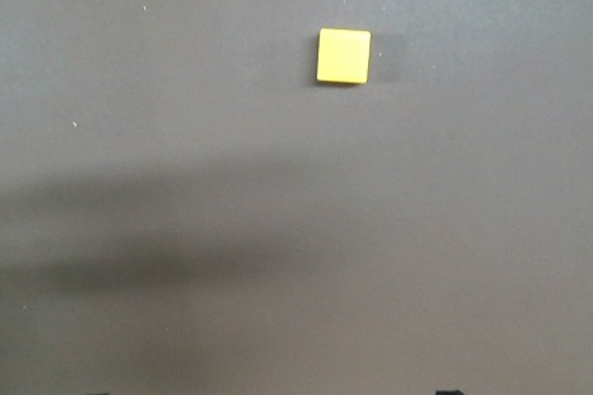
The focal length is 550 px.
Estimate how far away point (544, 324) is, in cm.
64.9
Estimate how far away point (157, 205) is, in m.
0.633
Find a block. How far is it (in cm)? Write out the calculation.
Pixel: (343, 55)
Opposite edges: (340, 86), (345, 28)
Span in the image = √((345 - 340)² + (86 - 28)²) = 58 px
Physical span ≈ 5.8 cm
Depth = focal length · physical span / span in the image = 550 · 5.8 / 58 = 55.0 cm
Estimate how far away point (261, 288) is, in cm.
65.2
